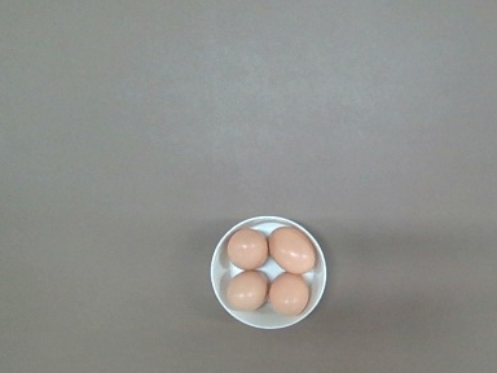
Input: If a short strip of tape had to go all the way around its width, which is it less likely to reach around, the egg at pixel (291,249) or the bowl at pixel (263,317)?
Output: the bowl
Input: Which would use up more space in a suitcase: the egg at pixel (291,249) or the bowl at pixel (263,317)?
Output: the bowl
